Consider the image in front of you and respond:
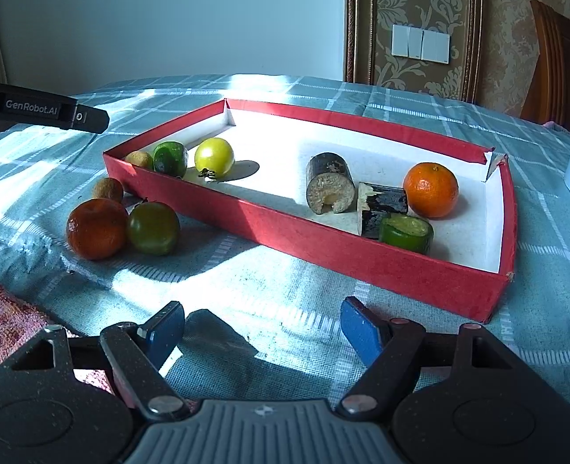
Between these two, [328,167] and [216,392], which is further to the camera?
[328,167]

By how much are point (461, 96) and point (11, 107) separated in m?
1.02

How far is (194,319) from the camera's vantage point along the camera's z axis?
0.531 feet

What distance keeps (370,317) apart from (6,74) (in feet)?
4.69

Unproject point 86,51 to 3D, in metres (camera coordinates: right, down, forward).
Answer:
(-0.643, -0.596, 0.822)

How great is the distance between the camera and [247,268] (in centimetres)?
19.4

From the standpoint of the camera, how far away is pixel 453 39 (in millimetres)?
723

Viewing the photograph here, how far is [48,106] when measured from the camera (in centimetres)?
12.7

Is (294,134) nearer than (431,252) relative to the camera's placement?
No

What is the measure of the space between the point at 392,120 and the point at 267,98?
0.662 feet

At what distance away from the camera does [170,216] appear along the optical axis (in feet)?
0.64

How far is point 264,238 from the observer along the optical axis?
20.2 centimetres

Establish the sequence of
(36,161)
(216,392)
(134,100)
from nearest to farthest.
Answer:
(216,392) < (36,161) < (134,100)

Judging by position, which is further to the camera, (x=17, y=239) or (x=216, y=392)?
(x=17, y=239)

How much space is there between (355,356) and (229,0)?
0.95m

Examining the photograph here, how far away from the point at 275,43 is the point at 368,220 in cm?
82.1

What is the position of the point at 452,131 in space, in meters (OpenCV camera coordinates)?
(0.237, -0.140, 0.407)

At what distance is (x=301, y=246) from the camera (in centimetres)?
18.9

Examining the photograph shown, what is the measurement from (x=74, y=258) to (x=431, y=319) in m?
0.23

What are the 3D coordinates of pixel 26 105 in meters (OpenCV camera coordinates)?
(-0.126, -0.062, 0.117)

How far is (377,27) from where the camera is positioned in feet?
2.39

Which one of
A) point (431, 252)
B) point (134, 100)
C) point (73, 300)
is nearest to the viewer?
point (73, 300)

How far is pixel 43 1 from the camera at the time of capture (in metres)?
0.68
